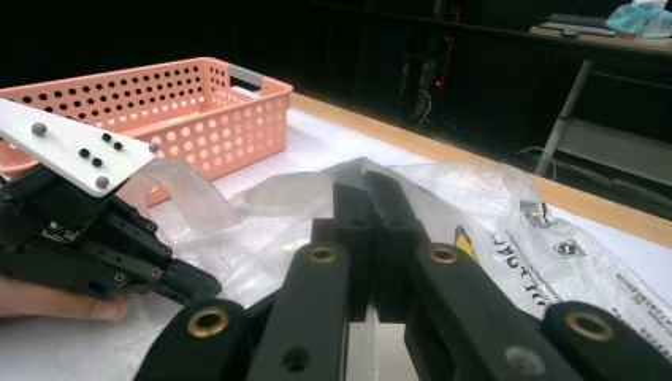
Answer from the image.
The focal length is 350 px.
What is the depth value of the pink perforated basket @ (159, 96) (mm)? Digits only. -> 501
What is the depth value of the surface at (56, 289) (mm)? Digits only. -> 191
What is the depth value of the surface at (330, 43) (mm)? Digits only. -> 1478
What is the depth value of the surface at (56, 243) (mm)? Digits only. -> 192
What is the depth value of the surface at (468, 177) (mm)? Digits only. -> 360
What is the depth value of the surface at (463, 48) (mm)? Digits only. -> 1844
